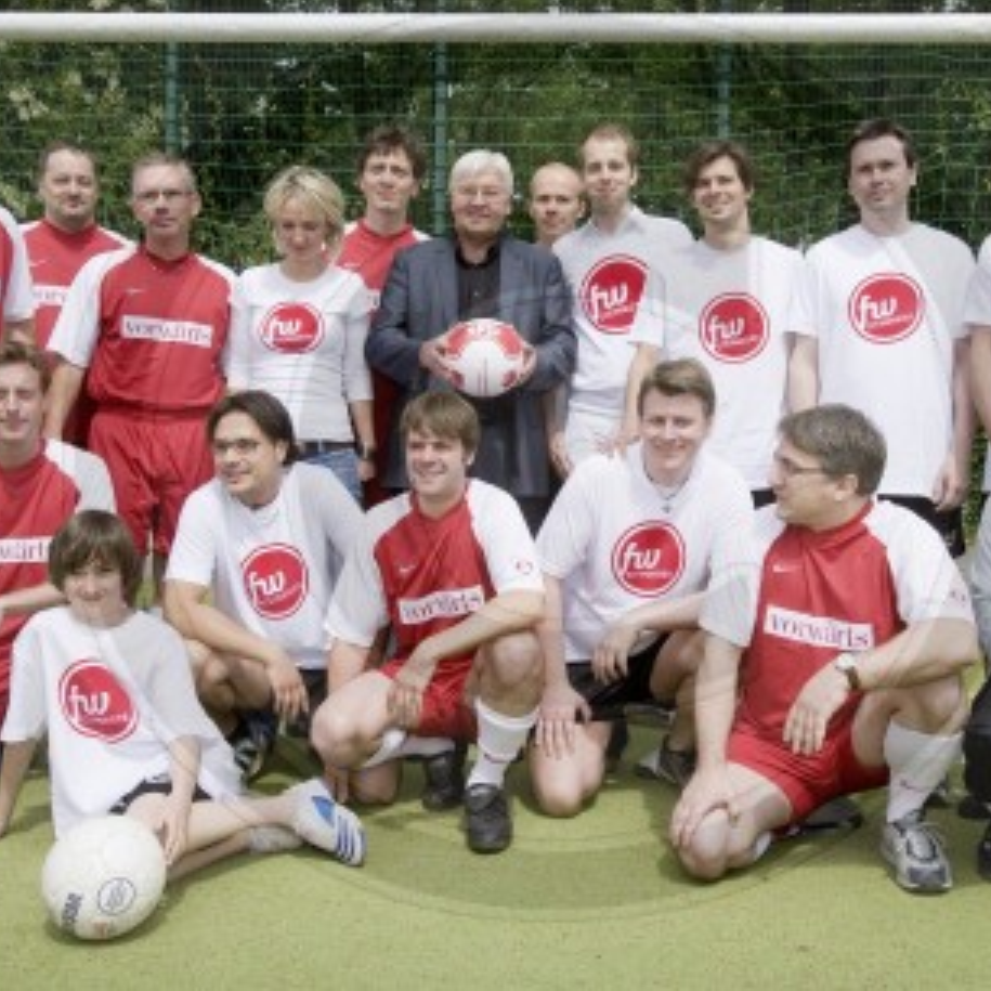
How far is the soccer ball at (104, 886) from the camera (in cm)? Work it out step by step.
Edges: (107, 815), (107, 941)
Actual size ≈ 22.8 cm
Size in the image = 941 - 815 = 126 px
Focal length ≈ 1490 px
Depth = focal length * actual size / size in the image = 1490 * 22.8 / 126 = 269.6 cm
